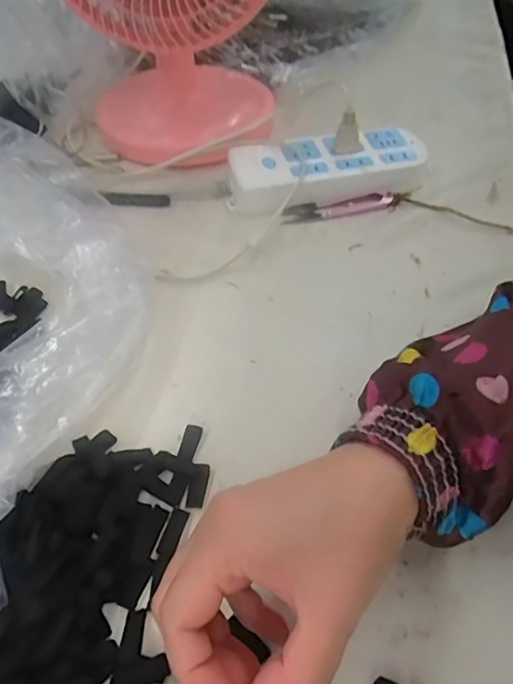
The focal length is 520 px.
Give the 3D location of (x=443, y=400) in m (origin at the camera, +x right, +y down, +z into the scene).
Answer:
(0.082, 0.026, 0.229)

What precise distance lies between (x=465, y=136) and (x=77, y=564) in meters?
0.639

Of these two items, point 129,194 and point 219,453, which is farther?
point 129,194

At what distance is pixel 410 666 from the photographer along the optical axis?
0.246 meters

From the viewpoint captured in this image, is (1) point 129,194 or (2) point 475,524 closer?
(2) point 475,524

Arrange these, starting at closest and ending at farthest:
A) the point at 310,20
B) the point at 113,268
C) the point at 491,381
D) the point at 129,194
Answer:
the point at 491,381 < the point at 113,268 < the point at 129,194 < the point at 310,20

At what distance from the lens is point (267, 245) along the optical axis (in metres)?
0.441

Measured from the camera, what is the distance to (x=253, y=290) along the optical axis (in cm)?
41.4

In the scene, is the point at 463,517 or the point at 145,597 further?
the point at 145,597

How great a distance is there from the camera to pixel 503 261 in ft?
1.389

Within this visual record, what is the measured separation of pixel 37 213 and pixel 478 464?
1.150ft

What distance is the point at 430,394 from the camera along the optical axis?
0.773 ft

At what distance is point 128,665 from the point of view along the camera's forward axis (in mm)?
239

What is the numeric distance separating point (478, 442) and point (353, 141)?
0.348 meters

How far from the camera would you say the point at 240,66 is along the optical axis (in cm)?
65.7

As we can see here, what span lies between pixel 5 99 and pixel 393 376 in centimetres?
48.8

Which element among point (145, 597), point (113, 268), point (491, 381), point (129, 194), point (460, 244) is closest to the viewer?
point (491, 381)

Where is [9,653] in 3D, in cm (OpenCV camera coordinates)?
(-10.6, 13.3, 22.4)

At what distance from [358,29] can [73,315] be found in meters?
0.598

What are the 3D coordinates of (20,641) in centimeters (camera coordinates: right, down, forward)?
(-10.2, 13.0, 22.7)

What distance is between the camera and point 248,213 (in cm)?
47.8

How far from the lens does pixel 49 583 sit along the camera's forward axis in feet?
0.801

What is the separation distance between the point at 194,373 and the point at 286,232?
0.169 m
